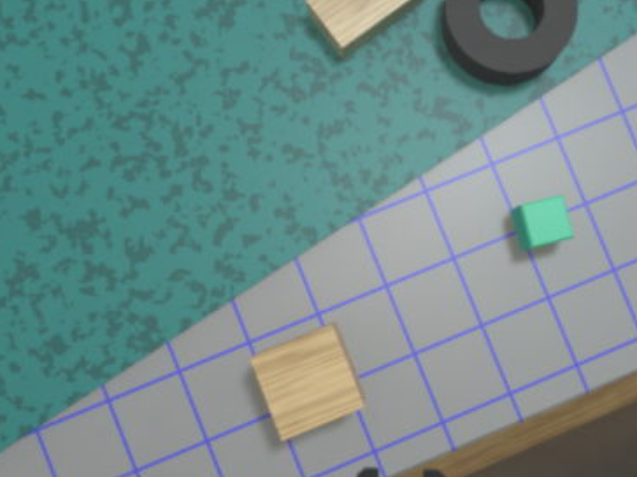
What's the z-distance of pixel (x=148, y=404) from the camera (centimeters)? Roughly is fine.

32 cm.

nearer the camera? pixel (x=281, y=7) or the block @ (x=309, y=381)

The block @ (x=309, y=381).

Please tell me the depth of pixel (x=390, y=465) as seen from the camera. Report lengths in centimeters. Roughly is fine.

30 cm.

